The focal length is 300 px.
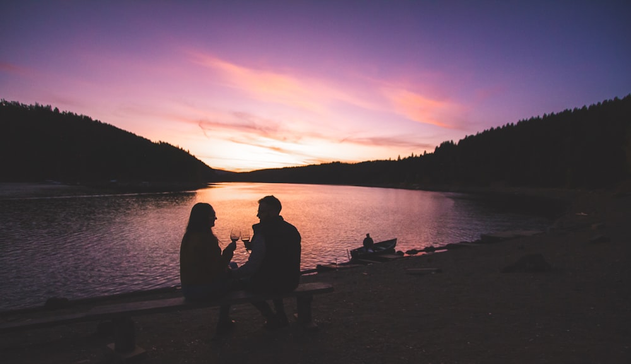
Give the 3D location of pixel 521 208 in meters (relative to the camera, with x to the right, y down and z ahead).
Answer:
(43.54, 5.60, 63.75)

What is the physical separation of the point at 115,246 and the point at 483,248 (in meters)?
30.8

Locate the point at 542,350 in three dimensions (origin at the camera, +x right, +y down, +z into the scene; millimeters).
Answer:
(3901, 2898, 5188)

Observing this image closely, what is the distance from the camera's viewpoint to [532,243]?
20.5 meters

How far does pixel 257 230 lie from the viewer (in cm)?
571

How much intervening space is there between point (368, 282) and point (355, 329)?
6639mm

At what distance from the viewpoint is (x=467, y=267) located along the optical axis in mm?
14898

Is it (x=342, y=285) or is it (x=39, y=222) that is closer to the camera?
(x=342, y=285)

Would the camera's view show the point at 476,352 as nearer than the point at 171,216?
Yes

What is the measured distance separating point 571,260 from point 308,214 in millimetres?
46896

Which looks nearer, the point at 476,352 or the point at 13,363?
the point at 476,352

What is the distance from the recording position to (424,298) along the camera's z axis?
953 centimetres

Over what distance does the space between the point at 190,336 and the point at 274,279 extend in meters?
2.85

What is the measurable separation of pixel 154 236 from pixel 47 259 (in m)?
11.1

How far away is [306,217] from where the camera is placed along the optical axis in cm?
5209

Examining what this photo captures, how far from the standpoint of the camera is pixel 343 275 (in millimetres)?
16000

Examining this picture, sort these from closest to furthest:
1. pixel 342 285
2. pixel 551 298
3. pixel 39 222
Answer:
pixel 551 298
pixel 342 285
pixel 39 222

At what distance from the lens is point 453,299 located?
356 inches

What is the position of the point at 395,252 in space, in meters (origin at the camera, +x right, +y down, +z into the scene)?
(6.14, 5.39, 23.22)

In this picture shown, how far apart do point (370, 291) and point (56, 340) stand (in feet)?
30.4

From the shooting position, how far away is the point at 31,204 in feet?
193

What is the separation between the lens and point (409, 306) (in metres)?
8.62

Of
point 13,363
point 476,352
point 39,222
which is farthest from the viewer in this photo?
point 39,222
